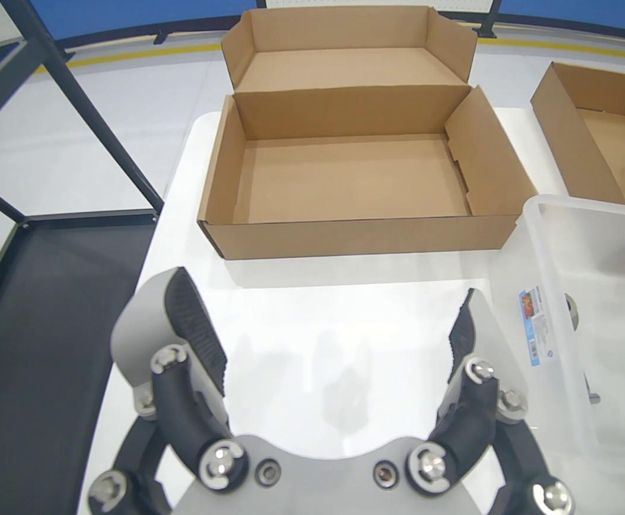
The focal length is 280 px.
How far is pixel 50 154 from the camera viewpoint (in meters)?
1.260

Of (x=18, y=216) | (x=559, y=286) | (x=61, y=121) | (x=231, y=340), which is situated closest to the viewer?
(x=559, y=286)

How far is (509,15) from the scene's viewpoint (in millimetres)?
1577

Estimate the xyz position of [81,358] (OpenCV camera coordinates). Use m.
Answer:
(-0.337, 0.146, 0.384)

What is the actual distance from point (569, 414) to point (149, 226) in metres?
0.590

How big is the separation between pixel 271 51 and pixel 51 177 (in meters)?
1.264

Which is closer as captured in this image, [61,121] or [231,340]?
[231,340]

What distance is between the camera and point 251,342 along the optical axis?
266 millimetres

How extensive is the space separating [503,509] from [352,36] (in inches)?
23.50

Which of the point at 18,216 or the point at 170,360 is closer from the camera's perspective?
the point at 170,360

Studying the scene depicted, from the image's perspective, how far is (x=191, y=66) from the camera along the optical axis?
158.9 centimetres

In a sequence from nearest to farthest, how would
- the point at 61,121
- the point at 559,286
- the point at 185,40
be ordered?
1. the point at 559,286
2. the point at 61,121
3. the point at 185,40

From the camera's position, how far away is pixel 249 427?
230mm

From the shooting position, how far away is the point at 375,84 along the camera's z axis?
364mm

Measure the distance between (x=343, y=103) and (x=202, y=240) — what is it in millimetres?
250

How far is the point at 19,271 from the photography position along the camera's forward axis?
18.80 inches

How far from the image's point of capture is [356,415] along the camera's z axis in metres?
0.232

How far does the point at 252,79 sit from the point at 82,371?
473 millimetres

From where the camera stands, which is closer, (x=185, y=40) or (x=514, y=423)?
(x=514, y=423)

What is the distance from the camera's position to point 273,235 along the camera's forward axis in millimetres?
273

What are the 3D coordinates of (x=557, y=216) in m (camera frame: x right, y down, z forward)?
(0.210, -0.036, 0.235)

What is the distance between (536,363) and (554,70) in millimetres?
446

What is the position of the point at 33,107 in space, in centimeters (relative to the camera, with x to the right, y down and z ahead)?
(-153.4, -83.2, 148.3)
